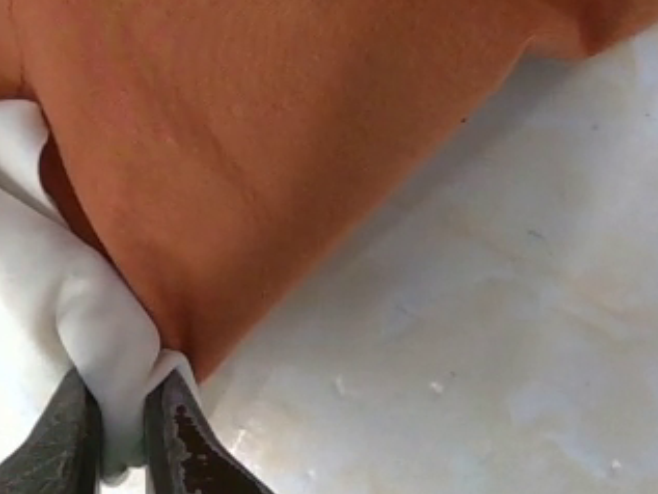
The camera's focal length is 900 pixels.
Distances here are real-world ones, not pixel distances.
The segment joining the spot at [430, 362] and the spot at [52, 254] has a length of 2.4 in.
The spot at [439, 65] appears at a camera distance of 4.4 in.
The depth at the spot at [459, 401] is 5.6 in.
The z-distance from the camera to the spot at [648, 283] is 5.1 in.
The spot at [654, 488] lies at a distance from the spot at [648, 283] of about 1.3 in.
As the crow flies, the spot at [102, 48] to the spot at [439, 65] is 1.8 in.
